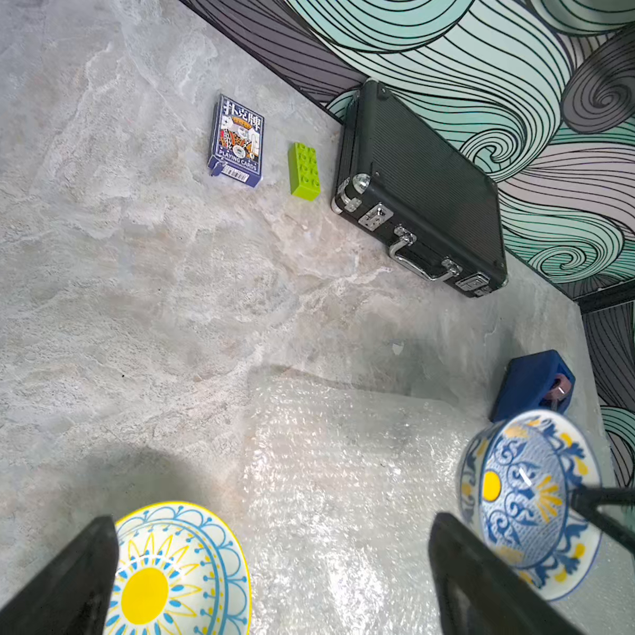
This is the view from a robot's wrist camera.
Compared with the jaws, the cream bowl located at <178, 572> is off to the left.
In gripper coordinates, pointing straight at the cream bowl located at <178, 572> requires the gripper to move down.
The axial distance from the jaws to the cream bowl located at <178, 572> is 0.093m.
